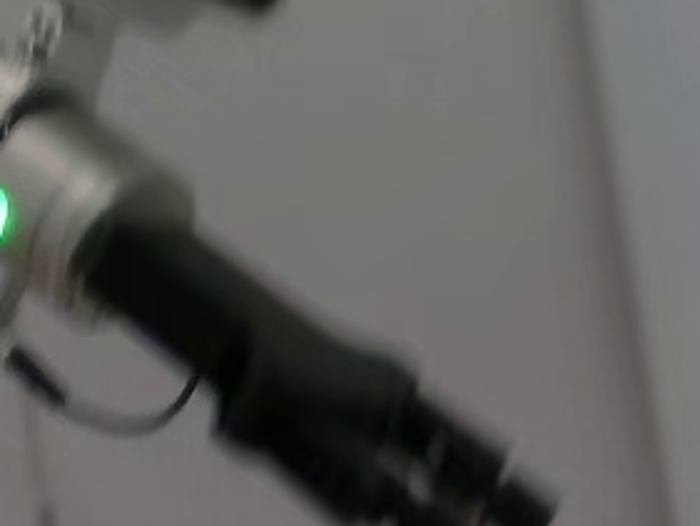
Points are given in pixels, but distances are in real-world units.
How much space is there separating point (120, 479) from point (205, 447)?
48 mm

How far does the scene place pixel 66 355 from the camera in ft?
2.615

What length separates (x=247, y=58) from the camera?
82.6 centimetres

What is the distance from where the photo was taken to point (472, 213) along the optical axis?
0.871 m

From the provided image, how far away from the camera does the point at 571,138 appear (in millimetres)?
883

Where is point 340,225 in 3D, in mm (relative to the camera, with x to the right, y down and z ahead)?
(-6, -21, 848)

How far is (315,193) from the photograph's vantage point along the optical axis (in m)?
0.842

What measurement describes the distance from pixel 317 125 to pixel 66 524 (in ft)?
0.834

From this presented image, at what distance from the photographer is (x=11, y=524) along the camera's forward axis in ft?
2.591

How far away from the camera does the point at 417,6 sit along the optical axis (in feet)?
2.795

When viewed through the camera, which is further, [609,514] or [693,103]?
[609,514]

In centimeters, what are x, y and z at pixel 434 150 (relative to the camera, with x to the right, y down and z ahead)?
(4.9, -6.4, 86.2)

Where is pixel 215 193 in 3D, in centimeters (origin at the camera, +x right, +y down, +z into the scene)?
(-7.3, -3.8, 82.4)

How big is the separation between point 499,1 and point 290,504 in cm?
31.0

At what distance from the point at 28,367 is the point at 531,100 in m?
0.322

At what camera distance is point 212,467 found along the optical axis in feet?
2.719

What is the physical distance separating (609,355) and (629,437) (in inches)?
2.06

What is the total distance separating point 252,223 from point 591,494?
0.266 meters

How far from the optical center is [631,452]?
909 mm
